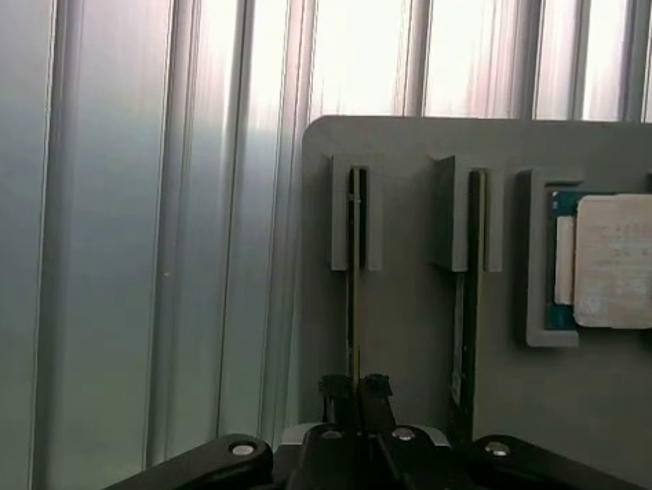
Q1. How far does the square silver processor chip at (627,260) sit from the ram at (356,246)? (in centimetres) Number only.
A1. 8.9

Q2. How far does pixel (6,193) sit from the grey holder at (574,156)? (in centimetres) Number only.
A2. 19.6

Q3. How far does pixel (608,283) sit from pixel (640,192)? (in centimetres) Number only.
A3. 3.7

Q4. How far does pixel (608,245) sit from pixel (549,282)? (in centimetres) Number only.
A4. 2.2

